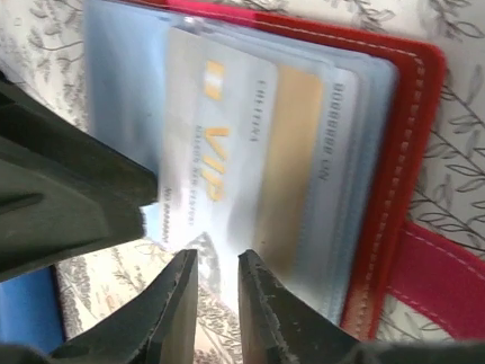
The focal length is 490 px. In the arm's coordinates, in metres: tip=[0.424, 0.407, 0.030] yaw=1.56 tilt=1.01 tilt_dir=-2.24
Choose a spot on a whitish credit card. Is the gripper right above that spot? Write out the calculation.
Whitish credit card: pixel (233, 158)
Where the gripper would land: (268, 238)
Gap right in the picture ≈ -0.008 m
Gap up in the picture ≈ 0.028 m
Picture right, in the arm's axes = (cos(yaw), sin(yaw)) = (cos(1.56), sin(1.56)) = (0.011, 1.000)
Picture up, in the arm's axes = (-sin(yaw), cos(yaw)) = (-1.000, 0.011)
Move = gap right × picture right + gap up × picture up = -0.008 × (0.011, 1.000) + 0.028 × (-1.000, 0.011) = (-0.028, -0.008) m
Goal = tip + move = (0.424, 0.407) + (-0.028, -0.008) = (0.396, 0.399) m
Distance to move = √((-0.028)² + (-0.008)²) = 0.029 m
Lined up (within 0.02 m)? 0.029 ≥ 0.02, so no
